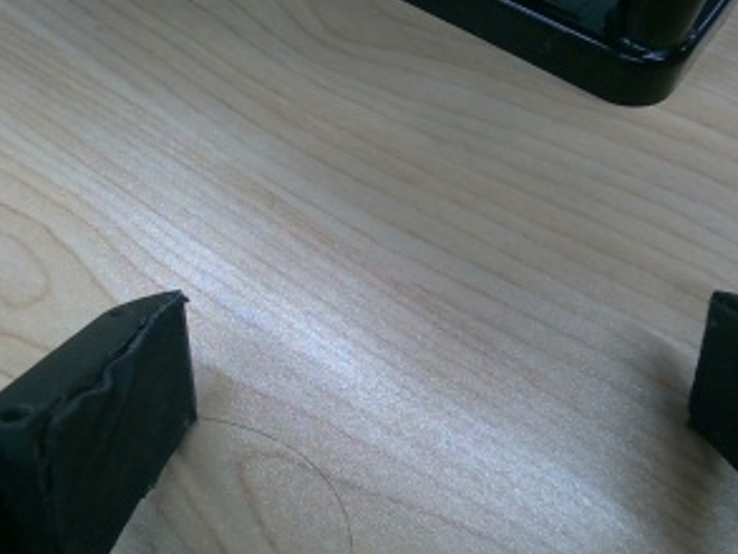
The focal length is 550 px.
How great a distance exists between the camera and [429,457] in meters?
0.093

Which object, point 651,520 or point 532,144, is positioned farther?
point 532,144

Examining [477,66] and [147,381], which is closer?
[147,381]

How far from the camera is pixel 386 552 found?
87 mm

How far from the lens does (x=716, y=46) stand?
5.36 inches

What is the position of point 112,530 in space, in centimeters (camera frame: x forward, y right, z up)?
(6.5, -3.0, -3.0)

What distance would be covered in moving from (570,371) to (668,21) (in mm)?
78

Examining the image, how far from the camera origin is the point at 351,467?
9.3cm

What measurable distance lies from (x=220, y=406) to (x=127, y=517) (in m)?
0.032

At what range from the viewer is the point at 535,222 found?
0.114 meters

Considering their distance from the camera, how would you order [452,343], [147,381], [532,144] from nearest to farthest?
[147,381]
[452,343]
[532,144]

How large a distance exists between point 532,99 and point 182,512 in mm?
114

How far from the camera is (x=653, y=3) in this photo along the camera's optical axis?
11.2 centimetres

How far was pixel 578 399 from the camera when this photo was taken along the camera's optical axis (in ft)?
0.316

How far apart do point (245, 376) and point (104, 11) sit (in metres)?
0.114

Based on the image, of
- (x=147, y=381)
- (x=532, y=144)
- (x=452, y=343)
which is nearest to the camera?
(x=147, y=381)

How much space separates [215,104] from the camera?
0.133m

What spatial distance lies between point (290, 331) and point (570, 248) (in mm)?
59

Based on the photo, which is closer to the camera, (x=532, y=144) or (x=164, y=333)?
(x=164, y=333)

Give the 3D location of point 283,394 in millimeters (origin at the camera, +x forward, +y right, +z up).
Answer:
(100, -15, -21)

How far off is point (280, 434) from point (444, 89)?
0.088 m

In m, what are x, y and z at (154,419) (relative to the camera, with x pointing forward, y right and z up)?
(0.074, -0.029, -0.019)

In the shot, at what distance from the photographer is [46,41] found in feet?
0.480
